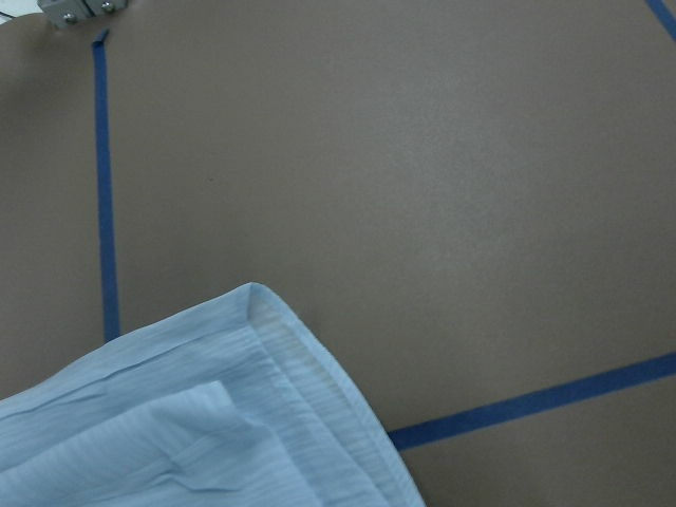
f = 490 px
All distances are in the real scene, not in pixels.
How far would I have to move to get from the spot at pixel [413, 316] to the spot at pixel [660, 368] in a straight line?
approx. 124 mm
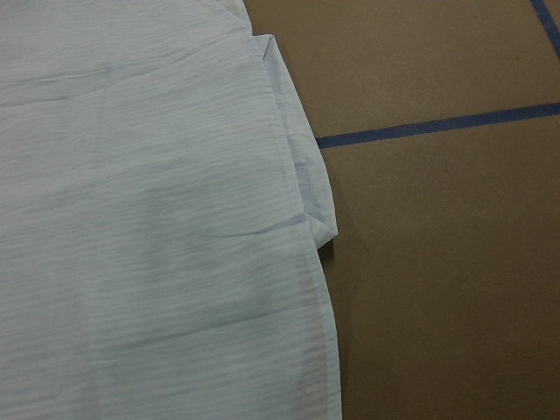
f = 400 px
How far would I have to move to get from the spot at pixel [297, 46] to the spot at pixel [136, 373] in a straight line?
approx. 284 mm
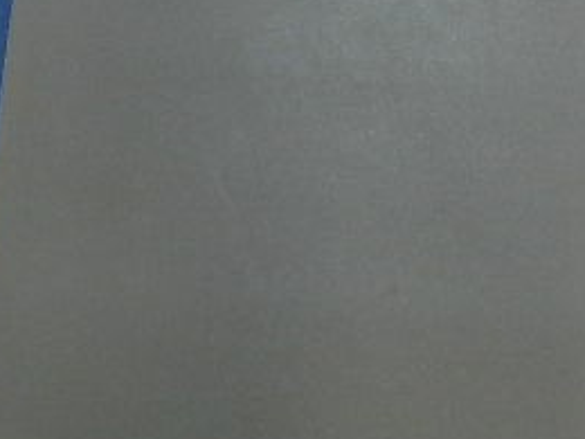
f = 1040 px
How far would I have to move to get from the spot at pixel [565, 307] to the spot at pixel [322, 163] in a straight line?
approx. 101 mm
